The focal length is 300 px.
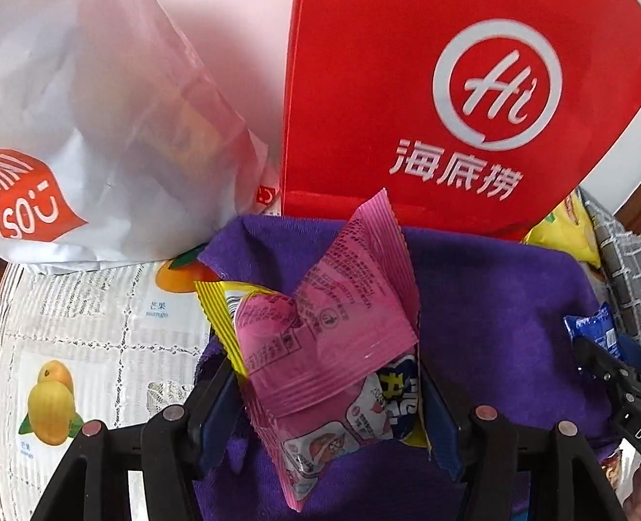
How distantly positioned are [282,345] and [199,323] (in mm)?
121

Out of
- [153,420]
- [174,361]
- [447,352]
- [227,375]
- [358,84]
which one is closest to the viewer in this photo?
[153,420]

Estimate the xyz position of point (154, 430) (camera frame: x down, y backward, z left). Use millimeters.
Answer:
(44, -62, 45)

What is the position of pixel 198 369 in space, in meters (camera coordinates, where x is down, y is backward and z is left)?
(0.050, -0.126, 0.058)

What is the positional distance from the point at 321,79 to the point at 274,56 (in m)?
0.12

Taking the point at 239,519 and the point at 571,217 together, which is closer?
the point at 239,519

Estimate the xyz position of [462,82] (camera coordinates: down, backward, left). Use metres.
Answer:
(-0.093, -0.123, -0.072)

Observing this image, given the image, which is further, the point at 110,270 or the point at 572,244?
the point at 572,244

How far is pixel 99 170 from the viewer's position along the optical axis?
4.27 inches

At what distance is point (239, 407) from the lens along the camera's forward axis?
93mm

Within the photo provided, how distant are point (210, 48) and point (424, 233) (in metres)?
0.23

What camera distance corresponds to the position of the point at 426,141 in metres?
0.16

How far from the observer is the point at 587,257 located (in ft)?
0.87

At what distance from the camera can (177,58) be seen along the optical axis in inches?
4.97

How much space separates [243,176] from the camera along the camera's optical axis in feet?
0.69

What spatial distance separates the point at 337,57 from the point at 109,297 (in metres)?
0.21

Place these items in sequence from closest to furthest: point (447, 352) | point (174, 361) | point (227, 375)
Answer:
1. point (227, 375)
2. point (174, 361)
3. point (447, 352)

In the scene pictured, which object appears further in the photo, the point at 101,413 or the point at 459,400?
the point at 101,413

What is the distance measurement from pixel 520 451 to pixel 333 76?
0.17 meters

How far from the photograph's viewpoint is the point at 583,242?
26.0cm

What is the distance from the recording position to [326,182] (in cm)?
18.8

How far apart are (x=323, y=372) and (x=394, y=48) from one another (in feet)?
0.46

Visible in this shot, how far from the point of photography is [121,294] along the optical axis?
0.19 meters
